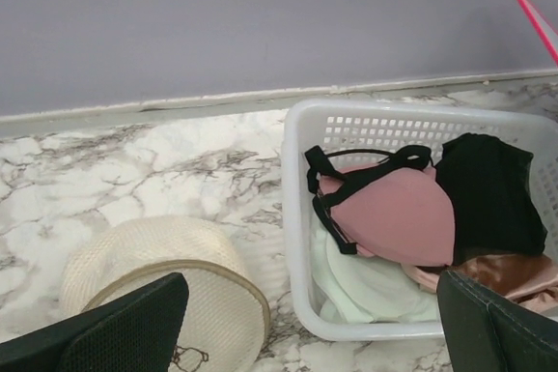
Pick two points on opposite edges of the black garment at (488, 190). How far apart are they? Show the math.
Physical size ≈ 13.5 cm
Opposite edges: (478, 134), (499, 250)
Apparent size = sqrt((499 - 478)^2 + (250 - 134)^2) = 118 px
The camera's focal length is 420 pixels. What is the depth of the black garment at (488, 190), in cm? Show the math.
Distance from the camera = focal length * physical size / apparent size = 420 * 13.5 / 118 = 48.1 cm
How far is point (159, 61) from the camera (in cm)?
50.9
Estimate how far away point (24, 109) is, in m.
0.509
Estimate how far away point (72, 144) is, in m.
0.499
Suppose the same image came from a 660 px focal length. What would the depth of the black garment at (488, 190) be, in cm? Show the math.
Distance from the camera = focal length * physical size / apparent size = 660 * 13.5 / 118 = 75.5 cm
